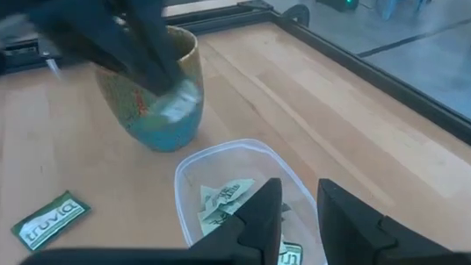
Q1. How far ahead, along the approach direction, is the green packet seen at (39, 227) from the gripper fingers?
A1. 11.2 centimeters.

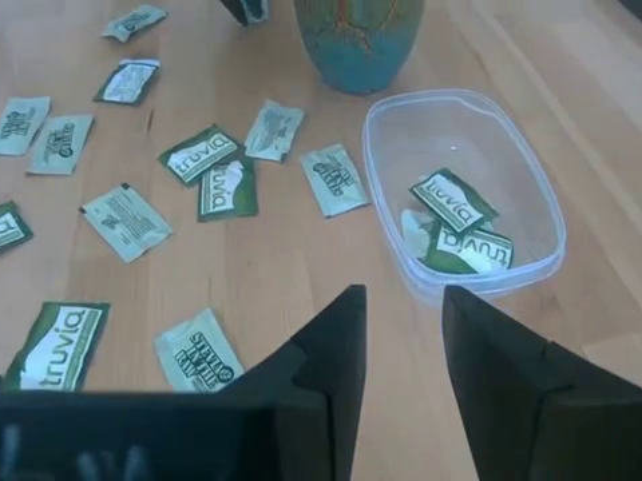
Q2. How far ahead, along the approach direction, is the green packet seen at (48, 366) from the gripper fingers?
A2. 9.1 centimeters.

